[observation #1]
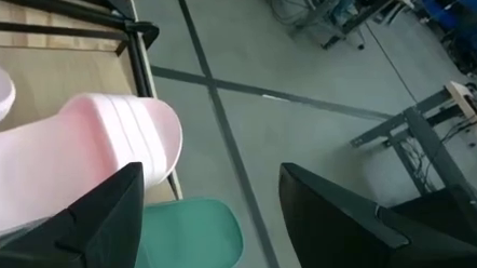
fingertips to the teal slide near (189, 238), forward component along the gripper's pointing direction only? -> 6.8 inches
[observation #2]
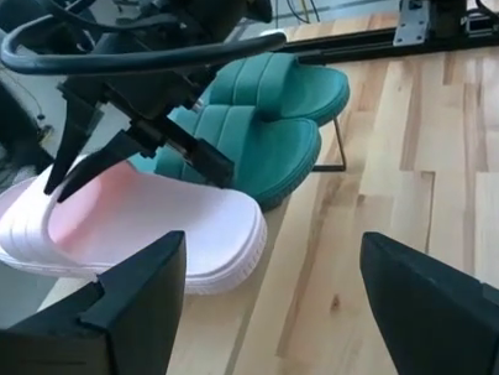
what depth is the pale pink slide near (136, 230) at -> 12.7 inches
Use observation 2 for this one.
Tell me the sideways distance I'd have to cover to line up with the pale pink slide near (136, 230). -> left: 3.6 inches
